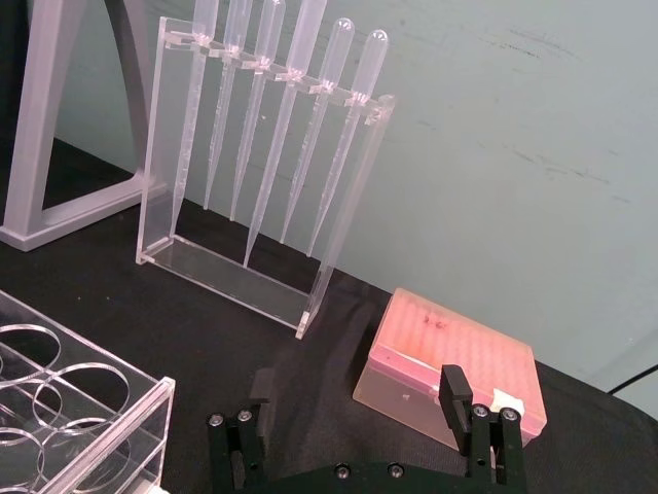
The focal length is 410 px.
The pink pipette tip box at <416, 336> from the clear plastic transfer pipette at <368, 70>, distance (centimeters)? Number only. 18.0
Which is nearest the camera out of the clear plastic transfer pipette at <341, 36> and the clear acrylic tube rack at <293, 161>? clear plastic transfer pipette
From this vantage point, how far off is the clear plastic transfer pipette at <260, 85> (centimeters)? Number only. 26.8
